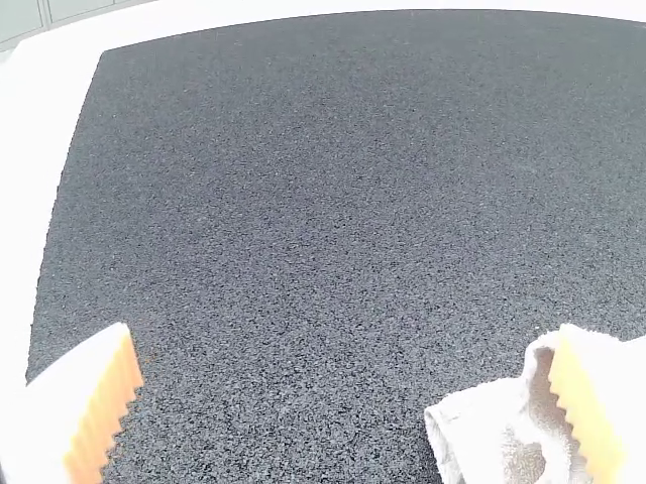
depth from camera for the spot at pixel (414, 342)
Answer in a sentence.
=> Measured from the camera, the spot at pixel (414, 342) is 32.0 centimetres away.
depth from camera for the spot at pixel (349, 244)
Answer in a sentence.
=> Measured from the camera, the spot at pixel (349, 244) is 37.7 centimetres away.
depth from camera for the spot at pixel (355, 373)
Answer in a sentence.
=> Measured from the camera, the spot at pixel (355, 373) is 30.4 centimetres away.
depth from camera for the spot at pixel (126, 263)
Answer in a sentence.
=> Measured from the camera, the spot at pixel (126, 263) is 36.0 centimetres away.
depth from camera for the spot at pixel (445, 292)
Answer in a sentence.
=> Measured from the camera, the spot at pixel (445, 292) is 34.7 centimetres away.
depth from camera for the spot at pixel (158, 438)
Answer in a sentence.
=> Measured from the camera, the spot at pixel (158, 438) is 26.9 centimetres away.
